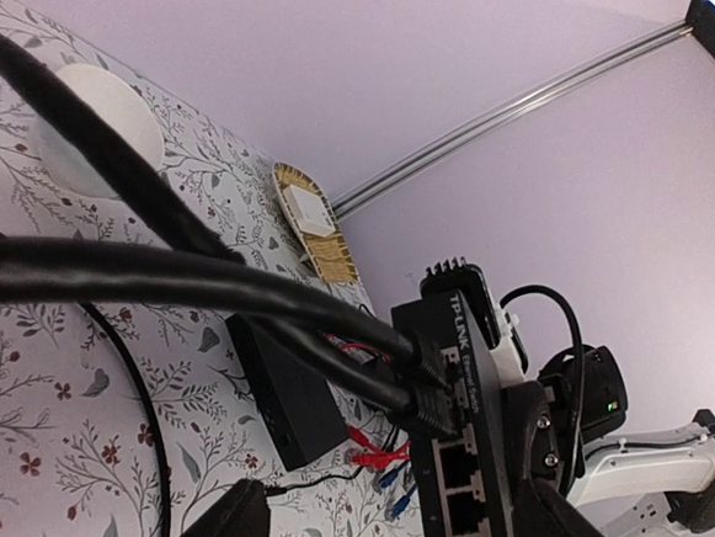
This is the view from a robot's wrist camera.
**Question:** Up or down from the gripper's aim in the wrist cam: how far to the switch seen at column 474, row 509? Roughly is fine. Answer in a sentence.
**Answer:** To line the gripper up with the switch seen at column 474, row 509 in its own frame, it must move 18 mm down.

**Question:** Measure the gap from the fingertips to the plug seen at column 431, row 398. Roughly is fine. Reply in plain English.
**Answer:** Distance from the fingertips to the plug seen at column 431, row 398: 28 mm.

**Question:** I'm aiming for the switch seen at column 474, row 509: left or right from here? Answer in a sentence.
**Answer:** To reach the switch seen at column 474, row 509, the hand has to go right.

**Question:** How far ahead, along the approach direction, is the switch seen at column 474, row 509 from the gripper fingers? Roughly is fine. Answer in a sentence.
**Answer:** The along-axis distance from the fingertips to the switch seen at column 474, row 509 works out to 9 mm.

